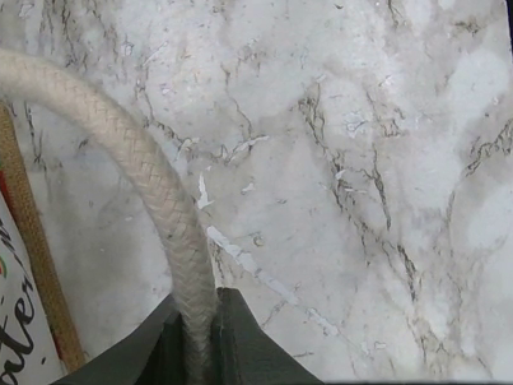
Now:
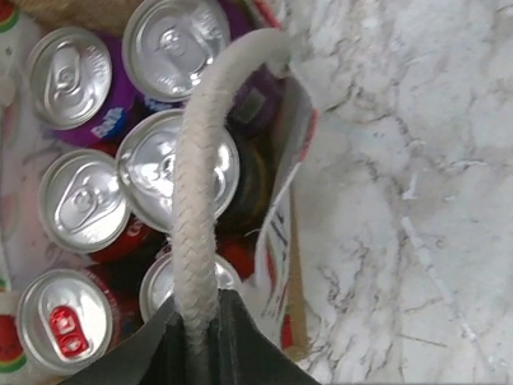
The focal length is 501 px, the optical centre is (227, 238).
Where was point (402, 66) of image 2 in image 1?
[142, 68]
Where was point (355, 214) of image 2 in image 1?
[155, 246]
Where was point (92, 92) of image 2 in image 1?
out of view
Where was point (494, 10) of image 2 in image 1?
out of view
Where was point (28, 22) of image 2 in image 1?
out of view
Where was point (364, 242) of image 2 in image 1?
hidden
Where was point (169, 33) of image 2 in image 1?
out of view
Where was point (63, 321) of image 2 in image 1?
out of view
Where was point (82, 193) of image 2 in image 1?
out of view
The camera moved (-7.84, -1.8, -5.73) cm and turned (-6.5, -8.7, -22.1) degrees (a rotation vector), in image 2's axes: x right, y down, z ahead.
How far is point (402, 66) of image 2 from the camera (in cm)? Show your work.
In image 1: (142, 68)
Lens distortion: small
Without the rotation = (142, 68) rotated by (6.5, 8.7, 22.1) degrees = (299, -2)
Parallax in x = 299 − 402 = -103 px
Pixels from centre = 299 − 227 = 72 px
Depth = (focal length × move right − pixels from centre × move ahead) ÷ parallax = (501 × (-7.84) − 72 × (-5.73)) ÷ (-103) = (-3927.84 − (-412.56)) ÷ (-103) = -3515.28 ÷ (-103) = 34.1 cm
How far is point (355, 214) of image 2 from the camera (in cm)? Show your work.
In image 1: (155, 246)
Lens distortion: small
Without the rotation = (155, 246) rotated by (6.5, 8.7, 22.1) degrees = (243, 177)
Parallax in x = 243 − 355 = -112 px
Pixels from centre = 243 − 227 = 16 px
Depth = (focal length × move right − pixels from centre × move ahead) ÷ parallax = (501 × (-7.84) − 16 × (-5.73)) ÷ (-112) = (-3927.84 − (-91.68)) ÷ (-112) = -3836.16 ÷ (-112) = 34.3 cm
